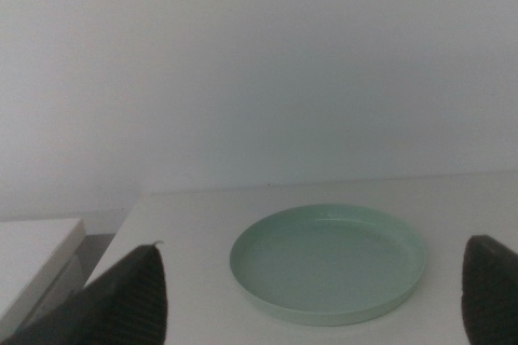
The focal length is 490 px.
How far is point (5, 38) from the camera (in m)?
0.571
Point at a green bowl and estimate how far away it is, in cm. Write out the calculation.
Position in the image: (329, 262)
Opposite edges: (230, 265), (425, 265)
Apparent size = 425 - 230 = 195 px
Actual size ≈ 18.1 cm
Distance = focal length * actual size / apparent size = 490 * 18.1 / 195 = 45.5 cm
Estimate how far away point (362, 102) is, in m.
0.617
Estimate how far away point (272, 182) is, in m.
0.655
